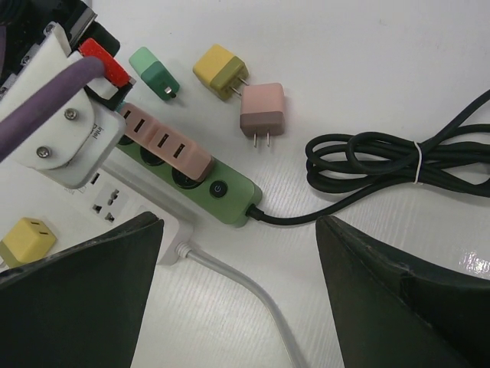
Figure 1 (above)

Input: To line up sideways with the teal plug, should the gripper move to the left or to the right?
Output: left
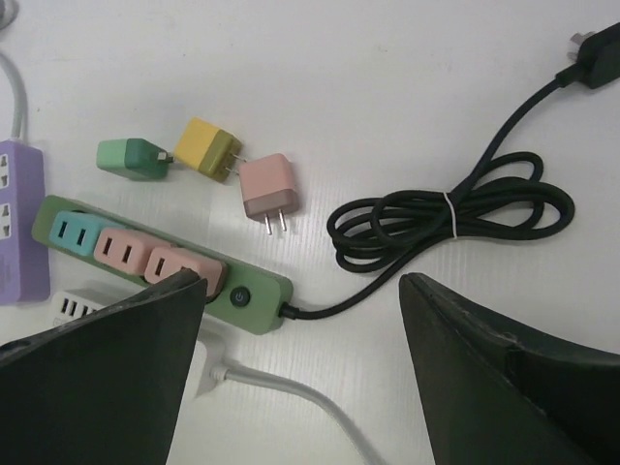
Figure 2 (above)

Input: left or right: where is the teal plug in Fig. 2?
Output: left
